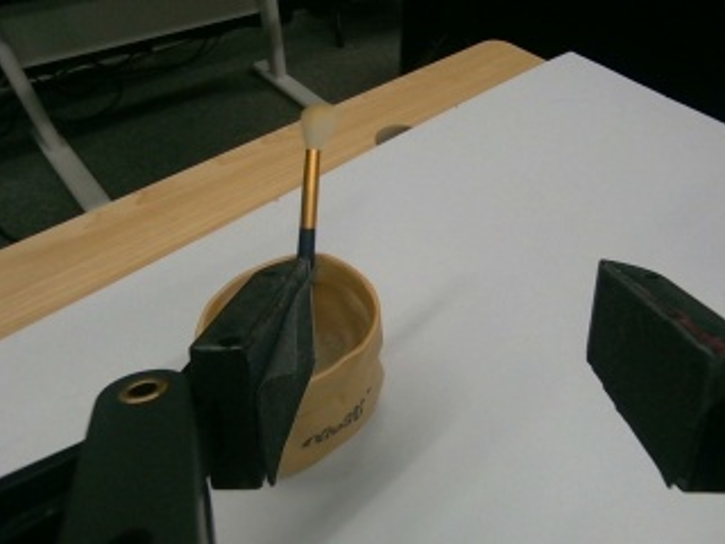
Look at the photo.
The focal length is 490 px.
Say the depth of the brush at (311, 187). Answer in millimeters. 227
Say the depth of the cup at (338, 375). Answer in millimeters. 200
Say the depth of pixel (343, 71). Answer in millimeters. 1862
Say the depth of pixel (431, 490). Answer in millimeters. 238
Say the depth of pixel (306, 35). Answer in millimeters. 2046
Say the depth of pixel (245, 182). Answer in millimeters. 418
